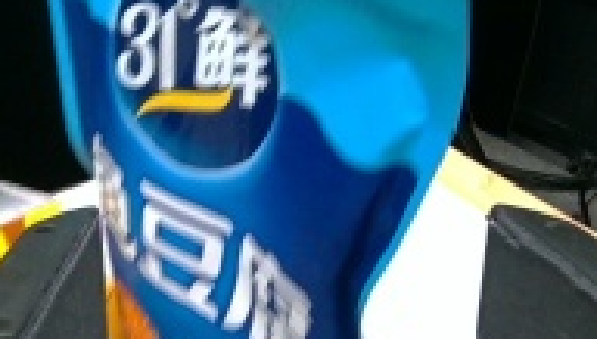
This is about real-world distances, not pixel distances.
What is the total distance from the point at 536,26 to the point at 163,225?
138.0cm

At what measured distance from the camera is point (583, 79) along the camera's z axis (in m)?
1.558

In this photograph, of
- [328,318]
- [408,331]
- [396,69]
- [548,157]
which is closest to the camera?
[396,69]

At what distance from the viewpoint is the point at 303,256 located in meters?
0.178

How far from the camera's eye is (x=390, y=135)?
150mm

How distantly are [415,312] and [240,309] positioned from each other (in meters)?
0.206

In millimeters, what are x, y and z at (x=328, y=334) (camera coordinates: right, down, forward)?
(8, 45, 185)

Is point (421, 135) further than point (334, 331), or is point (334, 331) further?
point (334, 331)

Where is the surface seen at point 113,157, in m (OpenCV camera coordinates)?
(-0.061, -0.004, 0.218)

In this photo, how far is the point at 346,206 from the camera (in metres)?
0.163

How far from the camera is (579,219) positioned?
152.8 cm

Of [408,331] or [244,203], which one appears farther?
[408,331]

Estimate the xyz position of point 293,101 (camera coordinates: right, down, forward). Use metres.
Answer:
(-0.002, -0.016, 0.164)

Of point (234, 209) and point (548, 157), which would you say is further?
point (548, 157)

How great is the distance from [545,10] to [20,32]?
43.22 inches

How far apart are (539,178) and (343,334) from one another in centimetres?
154.1

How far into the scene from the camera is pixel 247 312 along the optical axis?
0.200 m

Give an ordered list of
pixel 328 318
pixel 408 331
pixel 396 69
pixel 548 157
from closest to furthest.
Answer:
pixel 396 69, pixel 328 318, pixel 408 331, pixel 548 157

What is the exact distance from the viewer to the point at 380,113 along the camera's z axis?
0.491 ft

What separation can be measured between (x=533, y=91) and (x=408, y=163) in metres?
1.589

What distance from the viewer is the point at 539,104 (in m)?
1.648

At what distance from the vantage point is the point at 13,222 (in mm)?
281

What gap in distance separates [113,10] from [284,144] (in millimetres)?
71
